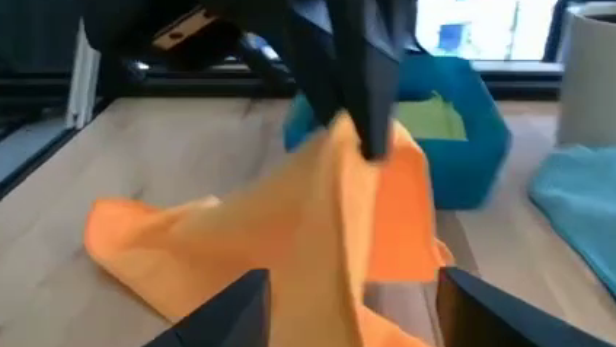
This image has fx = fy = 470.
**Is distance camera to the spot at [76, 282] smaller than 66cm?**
yes

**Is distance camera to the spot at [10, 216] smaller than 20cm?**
no

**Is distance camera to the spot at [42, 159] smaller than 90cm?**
yes

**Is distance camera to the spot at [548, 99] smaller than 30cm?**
no

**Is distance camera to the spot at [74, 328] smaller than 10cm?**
no

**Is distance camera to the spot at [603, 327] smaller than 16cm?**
no

